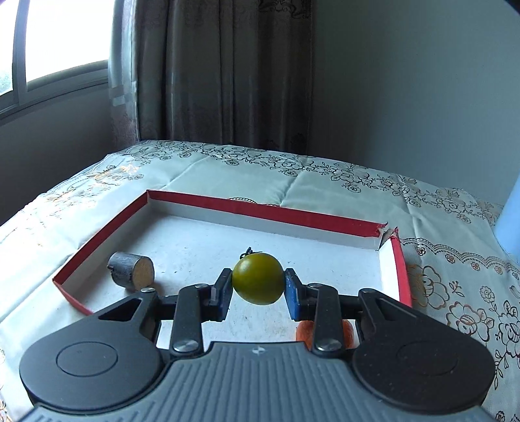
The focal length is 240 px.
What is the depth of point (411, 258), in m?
0.259
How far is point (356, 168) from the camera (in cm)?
48.6
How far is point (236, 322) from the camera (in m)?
0.194
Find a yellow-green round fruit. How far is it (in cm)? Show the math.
Location: (259, 279)
Edge pixels: (258, 252), (258, 304)
Apparent size = 304 - 252 = 52 px
True size ≈ 3.0 cm
Depth = focal length · true size / apparent size = 240 · 3.0 / 52 = 13.8 cm
